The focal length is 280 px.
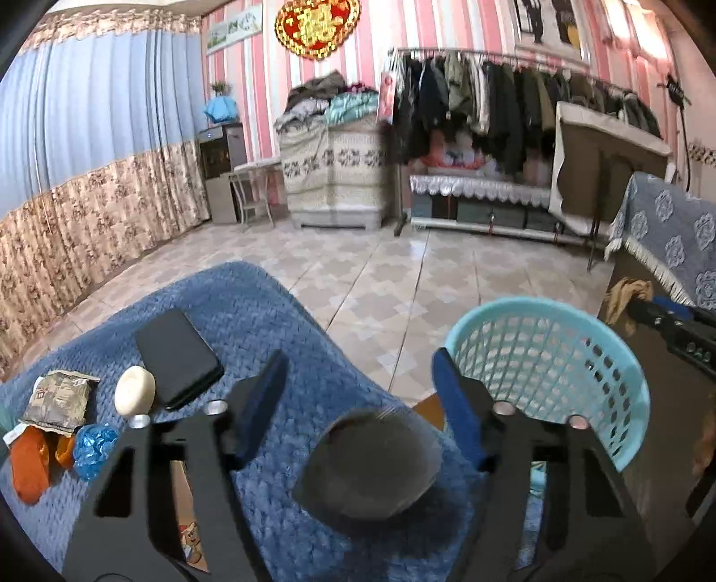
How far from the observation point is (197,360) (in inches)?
9.55

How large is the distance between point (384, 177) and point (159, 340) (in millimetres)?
1871

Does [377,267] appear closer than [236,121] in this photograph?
Yes

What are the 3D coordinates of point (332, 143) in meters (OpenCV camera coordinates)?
(-0.179, -0.987, 1.737)

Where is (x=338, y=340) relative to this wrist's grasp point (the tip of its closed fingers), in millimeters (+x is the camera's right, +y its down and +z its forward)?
(-72, 171, 900)

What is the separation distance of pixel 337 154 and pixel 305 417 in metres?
1.87

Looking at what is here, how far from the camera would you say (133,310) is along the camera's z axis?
1.077 feet

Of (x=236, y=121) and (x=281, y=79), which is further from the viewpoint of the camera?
(x=236, y=121)

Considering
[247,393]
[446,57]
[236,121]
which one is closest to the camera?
[247,393]

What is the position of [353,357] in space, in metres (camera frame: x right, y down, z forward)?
(-0.015, 0.251, 0.944)

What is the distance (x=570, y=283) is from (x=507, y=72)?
54.05 inches

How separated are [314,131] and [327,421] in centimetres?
194.1

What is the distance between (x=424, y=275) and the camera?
140.7 cm

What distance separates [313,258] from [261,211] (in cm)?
122.5

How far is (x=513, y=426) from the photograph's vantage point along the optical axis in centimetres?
6.4

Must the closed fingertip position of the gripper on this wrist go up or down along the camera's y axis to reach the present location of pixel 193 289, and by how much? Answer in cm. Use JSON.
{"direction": "up", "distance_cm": 2.9}

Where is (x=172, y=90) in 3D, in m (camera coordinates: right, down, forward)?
(-1.846, -1.936, 1.743)

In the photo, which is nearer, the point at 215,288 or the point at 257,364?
the point at 257,364

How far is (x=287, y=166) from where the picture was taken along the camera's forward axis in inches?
76.16

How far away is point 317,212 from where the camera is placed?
2052 mm

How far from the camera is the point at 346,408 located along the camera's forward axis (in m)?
0.21

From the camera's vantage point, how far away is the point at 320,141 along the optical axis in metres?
1.74

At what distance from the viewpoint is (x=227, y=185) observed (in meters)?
2.35

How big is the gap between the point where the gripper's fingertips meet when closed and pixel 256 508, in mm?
138

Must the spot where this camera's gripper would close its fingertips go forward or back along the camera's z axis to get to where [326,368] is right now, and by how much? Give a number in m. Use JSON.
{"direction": "forward", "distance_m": 0.121}

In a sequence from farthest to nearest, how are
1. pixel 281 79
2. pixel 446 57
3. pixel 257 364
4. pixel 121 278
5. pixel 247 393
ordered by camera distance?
pixel 281 79
pixel 121 278
pixel 446 57
pixel 257 364
pixel 247 393

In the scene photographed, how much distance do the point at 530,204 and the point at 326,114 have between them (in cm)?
155.7
